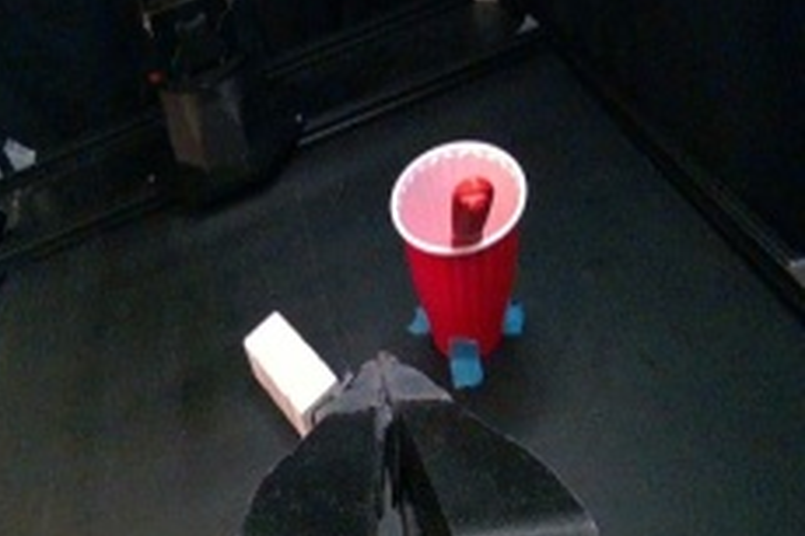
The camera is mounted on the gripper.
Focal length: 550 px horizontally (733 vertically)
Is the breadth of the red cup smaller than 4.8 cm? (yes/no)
No
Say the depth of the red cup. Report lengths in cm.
It's roughly 42.2 cm from the lens.
